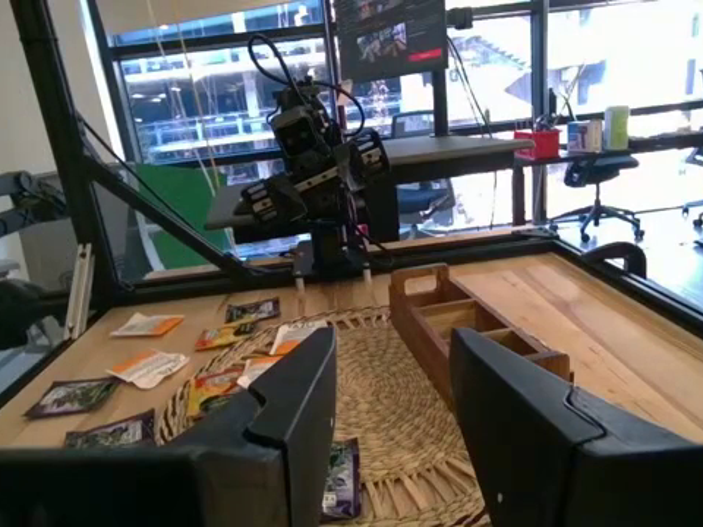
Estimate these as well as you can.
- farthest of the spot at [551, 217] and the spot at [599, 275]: The spot at [551, 217].
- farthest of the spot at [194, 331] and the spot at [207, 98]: The spot at [207, 98].
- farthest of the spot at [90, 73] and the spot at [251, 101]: The spot at [251, 101].
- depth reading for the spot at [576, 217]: 3.62 m.
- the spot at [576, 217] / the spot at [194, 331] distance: 3.59 m.
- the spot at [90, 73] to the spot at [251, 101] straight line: 0.97 m.
